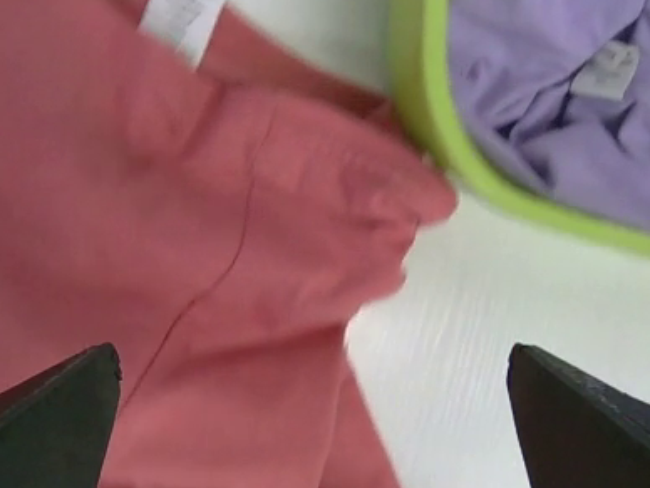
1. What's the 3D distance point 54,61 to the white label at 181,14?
5.1 centimeters
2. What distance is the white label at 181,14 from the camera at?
25.6 centimeters
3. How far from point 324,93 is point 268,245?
6.8 centimeters
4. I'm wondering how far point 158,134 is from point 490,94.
14.2 centimeters
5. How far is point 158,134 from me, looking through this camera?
25.8 centimeters
